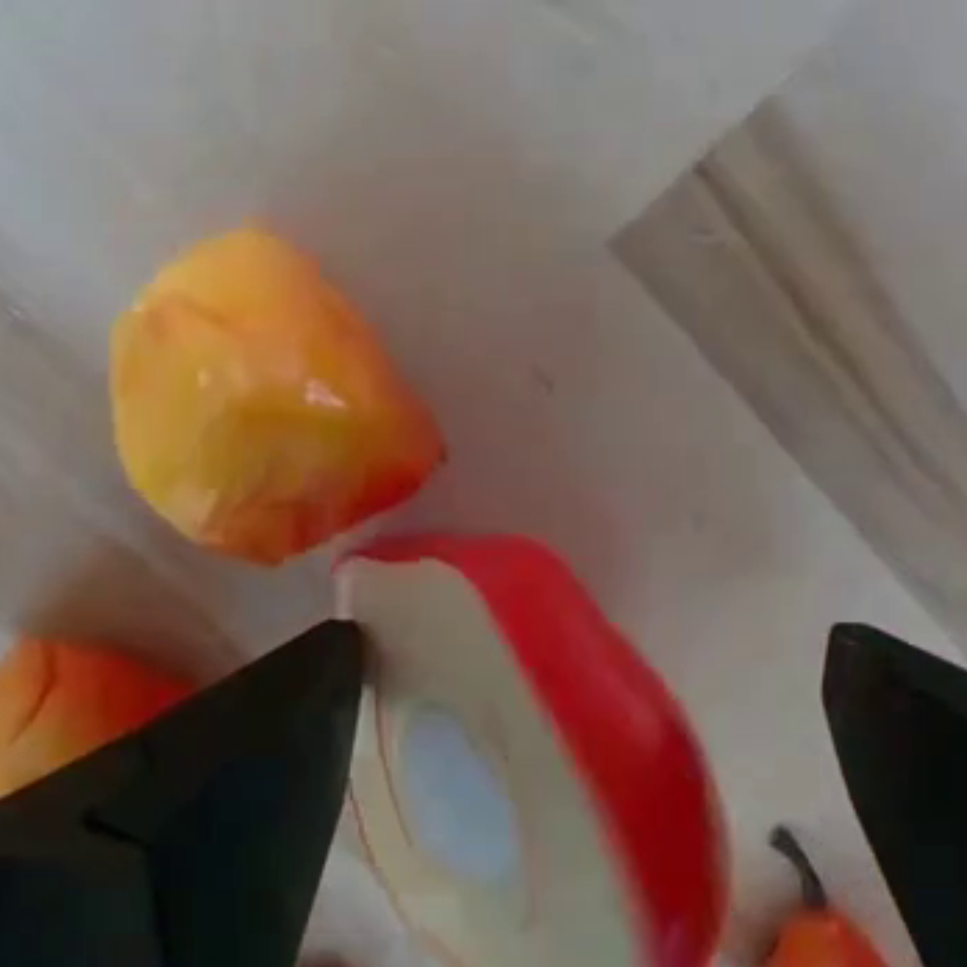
> Robot, how far are your fingertips from the red-skinned cut slice @ (x=537, y=779)? [cm] No need to be exact.
about 2 cm
